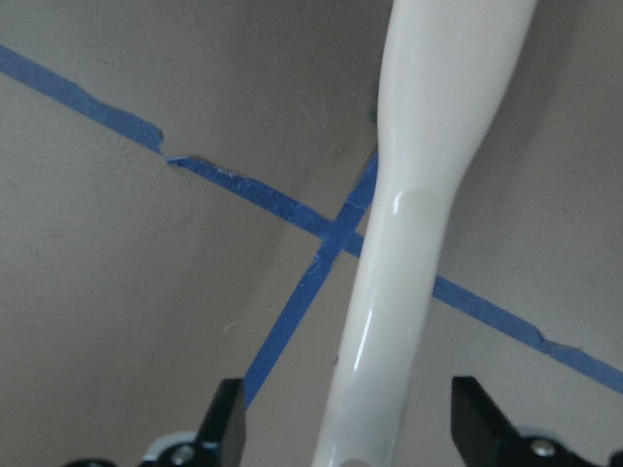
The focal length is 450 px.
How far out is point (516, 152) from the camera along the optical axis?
184 millimetres

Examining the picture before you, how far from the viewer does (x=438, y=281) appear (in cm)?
20.1

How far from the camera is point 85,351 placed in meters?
0.218

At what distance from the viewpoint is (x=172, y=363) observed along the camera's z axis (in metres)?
0.219

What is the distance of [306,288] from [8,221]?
13.5cm

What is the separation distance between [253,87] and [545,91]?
0.115 meters

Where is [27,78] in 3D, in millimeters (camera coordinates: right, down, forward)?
(-114, -63, 180)

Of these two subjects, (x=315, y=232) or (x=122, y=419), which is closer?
(x=315, y=232)

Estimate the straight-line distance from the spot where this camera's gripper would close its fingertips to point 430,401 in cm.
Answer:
7.9

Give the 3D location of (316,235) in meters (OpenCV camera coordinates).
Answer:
(0.002, 0.000, 0.198)

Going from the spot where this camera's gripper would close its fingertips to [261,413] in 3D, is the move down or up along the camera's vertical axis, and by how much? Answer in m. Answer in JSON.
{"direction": "down", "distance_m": 0.032}

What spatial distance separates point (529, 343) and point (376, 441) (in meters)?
0.110

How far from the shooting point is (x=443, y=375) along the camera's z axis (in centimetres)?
21.6

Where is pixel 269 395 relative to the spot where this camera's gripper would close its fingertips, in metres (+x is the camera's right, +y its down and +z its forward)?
(-0.034, 0.022, 0.063)

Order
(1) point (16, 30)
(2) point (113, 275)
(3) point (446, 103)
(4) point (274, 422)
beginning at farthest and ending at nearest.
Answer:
(4) point (274, 422), (2) point (113, 275), (1) point (16, 30), (3) point (446, 103)

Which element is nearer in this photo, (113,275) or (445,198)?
(445,198)

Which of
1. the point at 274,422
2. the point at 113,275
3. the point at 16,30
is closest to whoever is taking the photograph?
the point at 16,30

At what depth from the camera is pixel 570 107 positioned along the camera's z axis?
0.585 ft

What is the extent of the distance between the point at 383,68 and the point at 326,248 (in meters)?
0.087

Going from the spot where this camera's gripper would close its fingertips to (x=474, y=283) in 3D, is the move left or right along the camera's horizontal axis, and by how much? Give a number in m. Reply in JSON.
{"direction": "right", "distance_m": 0.060}

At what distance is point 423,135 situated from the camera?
0.418 ft

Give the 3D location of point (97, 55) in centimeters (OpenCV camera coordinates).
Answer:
(-8.5, -7.0, 17.7)

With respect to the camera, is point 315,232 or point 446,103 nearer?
point 446,103

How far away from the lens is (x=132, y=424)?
0.754 feet

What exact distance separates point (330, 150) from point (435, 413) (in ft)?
0.458

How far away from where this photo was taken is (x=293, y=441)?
231mm
